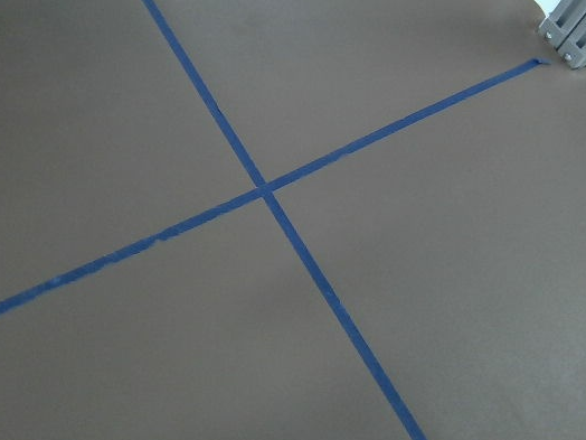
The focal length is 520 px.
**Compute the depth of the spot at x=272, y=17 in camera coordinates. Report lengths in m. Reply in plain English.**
Close to 0.549m.

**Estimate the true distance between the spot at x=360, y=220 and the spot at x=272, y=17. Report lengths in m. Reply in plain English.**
They're about 0.247m apart.

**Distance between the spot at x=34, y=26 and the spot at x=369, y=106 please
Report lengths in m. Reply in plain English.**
0.339m or so.

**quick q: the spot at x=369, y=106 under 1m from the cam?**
Yep.

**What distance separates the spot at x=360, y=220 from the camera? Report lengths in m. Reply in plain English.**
The camera is 0.459m from the spot at x=360, y=220.

